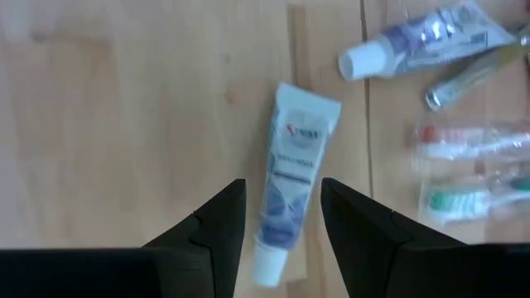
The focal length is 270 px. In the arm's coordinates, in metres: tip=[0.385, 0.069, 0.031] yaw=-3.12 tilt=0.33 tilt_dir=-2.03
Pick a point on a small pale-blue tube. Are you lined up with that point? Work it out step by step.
Small pale-blue tube: at (290, 186)
Going straight down, the gripper lands at: (276, 182)
Gap right in the image ≈ 0.006 m
Gap up in the image ≈ -0.002 m
Image right, in the arm's axes = (cos(yaw), sin(yaw)) = (cos(-3.12), sin(-3.12)) = (-1.000, -0.022)
Image up, in the arm's axes = (-sin(yaw), cos(yaw)) = (0.022, -1.000)
Move = gap right · image right + gap up · image up = 0.006 · (-1.000, -0.022) + (-0.002) · (0.022, -1.000) = (-0.006, 0.002) m
New position = tip + move = (0.385, 0.069) + (-0.006, 0.002) = (0.379, 0.071) m
Distance to move = √((-0.006)² + 0.002²) = 0.006 m
Lined up (within 0.02 m)? 0.006 < 0.02, so yes
